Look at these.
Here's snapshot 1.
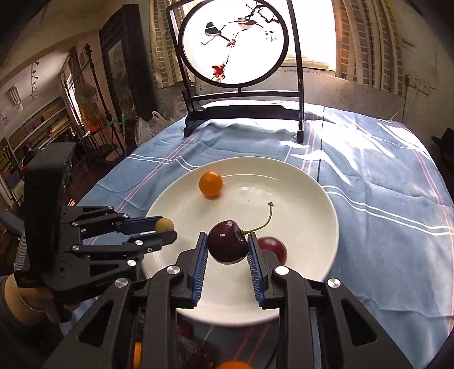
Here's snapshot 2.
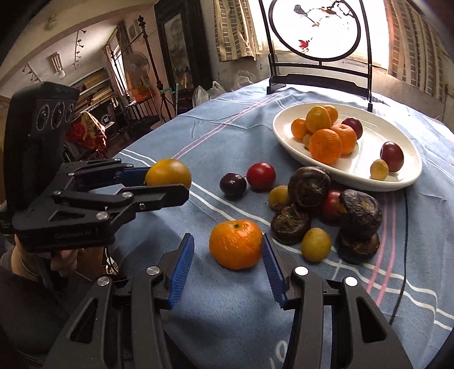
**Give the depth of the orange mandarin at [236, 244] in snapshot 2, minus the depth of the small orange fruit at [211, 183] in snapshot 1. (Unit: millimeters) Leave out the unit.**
-138

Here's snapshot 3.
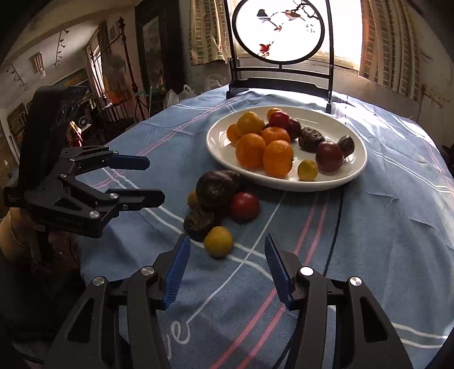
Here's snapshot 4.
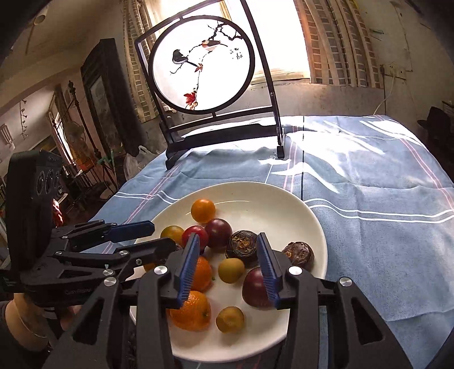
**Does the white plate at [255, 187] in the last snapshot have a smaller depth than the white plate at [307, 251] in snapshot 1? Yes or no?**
no

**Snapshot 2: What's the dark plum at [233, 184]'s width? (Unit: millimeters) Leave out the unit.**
29

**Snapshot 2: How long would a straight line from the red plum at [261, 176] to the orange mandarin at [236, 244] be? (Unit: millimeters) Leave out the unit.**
90

